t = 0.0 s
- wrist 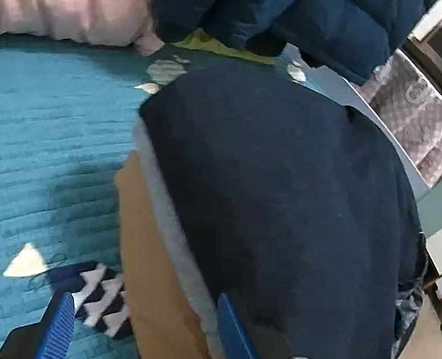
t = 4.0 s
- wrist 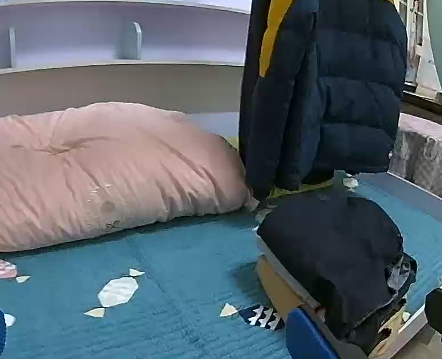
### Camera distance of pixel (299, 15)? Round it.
About 72 cm.

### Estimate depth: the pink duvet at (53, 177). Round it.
Somewhere near 74 cm.

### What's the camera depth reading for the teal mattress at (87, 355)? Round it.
Maybe 49 cm.

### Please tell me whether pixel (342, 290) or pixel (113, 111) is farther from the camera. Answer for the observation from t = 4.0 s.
Pixel (113, 111) is the farther one.

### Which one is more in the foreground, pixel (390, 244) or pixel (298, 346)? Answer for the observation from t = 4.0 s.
Pixel (298, 346), it seems.

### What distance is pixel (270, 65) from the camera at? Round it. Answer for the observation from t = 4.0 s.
It's 78 cm away.

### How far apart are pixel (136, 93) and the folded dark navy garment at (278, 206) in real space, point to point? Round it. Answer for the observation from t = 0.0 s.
Around 35 cm.

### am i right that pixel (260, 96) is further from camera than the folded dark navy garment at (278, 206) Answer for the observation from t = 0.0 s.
Yes.

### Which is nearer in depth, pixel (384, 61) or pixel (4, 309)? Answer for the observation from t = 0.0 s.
The closer one is pixel (4, 309).

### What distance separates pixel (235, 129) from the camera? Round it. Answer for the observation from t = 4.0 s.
Looks like 169 cm.

